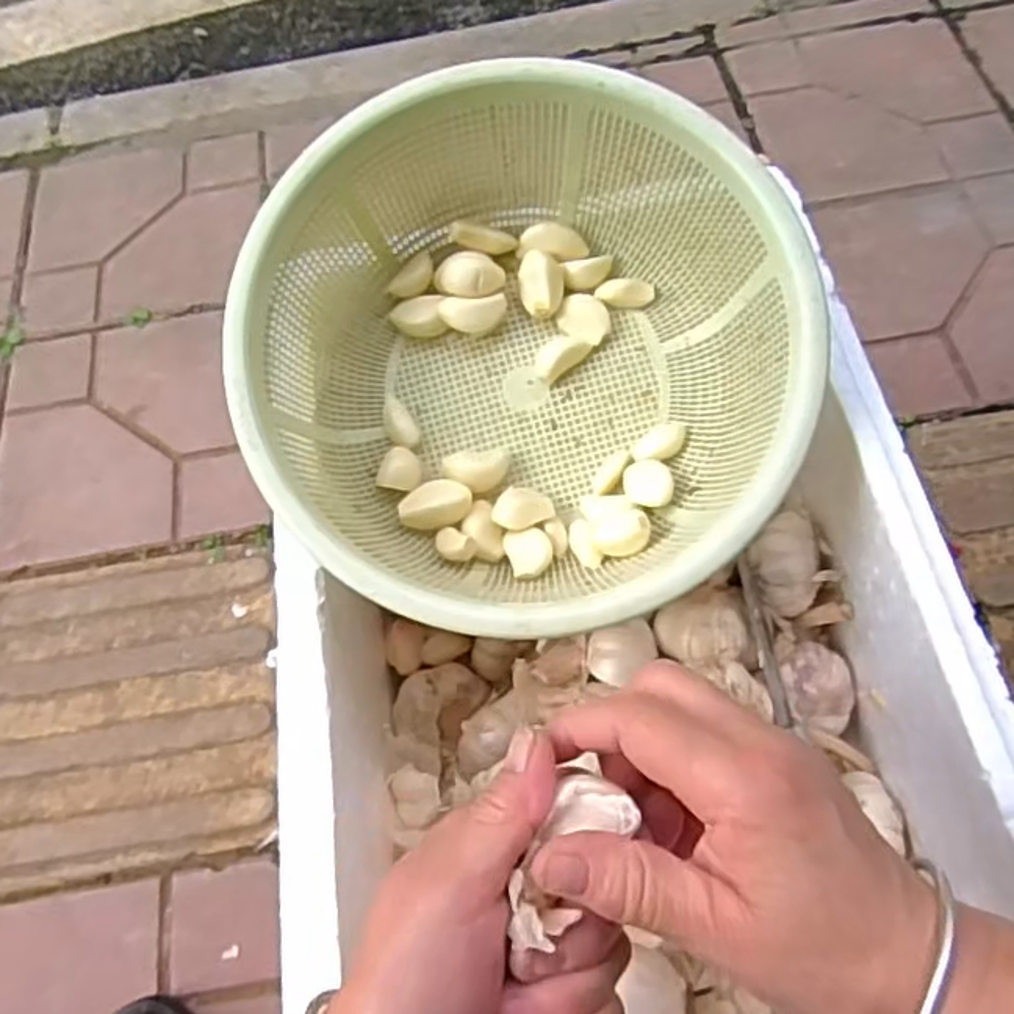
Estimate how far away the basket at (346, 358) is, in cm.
43.2
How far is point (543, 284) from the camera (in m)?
0.46
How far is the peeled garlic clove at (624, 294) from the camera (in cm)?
47.3
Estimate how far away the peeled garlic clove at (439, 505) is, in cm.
44.5
